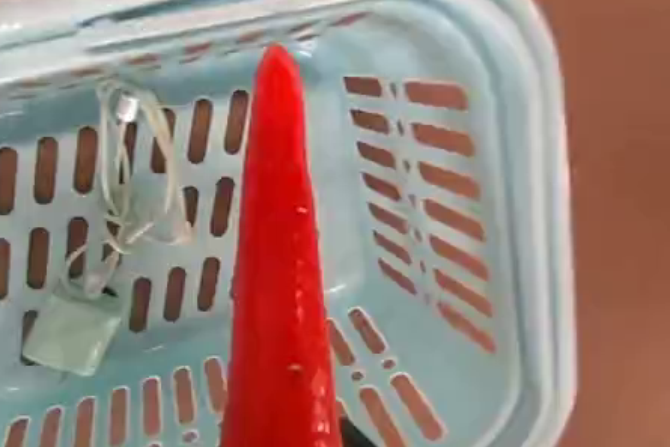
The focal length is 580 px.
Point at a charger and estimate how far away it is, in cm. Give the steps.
Position in the image: (74, 334)
Endpoints: (83, 375), (160, 104)
Size in the image = √((160 - 83)² + (375 - 104)²) = 282 px
True size ≈ 16.2 cm
Distance = focal length × true size / size in the image = 580 × 16.2 / 282 = 33.3 cm
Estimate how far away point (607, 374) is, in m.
0.503
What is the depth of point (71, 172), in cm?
32.6
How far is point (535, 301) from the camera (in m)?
0.231
